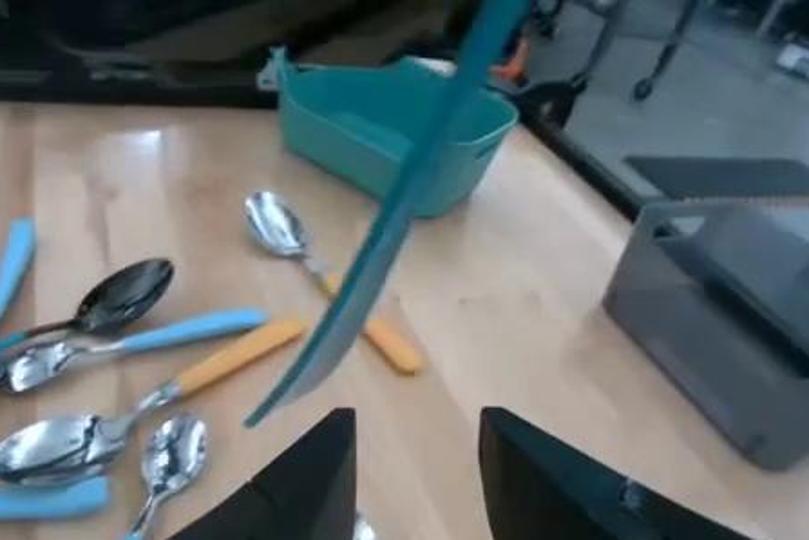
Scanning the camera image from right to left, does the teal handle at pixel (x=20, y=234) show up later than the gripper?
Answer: Yes.
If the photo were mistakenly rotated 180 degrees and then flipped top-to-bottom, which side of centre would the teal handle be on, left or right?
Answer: Right.
